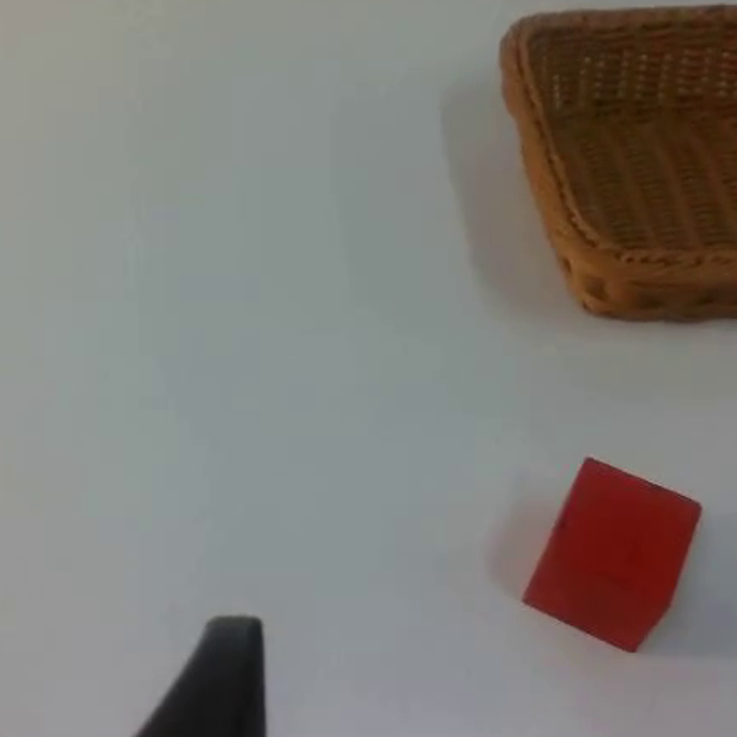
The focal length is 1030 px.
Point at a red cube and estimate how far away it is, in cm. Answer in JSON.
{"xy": [613, 550], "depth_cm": 39.6}
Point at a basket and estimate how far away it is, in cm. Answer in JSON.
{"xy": [665, 162], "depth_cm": 57.7}
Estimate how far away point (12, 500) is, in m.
0.463
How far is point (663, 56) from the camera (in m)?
0.579
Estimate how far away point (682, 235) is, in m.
0.543
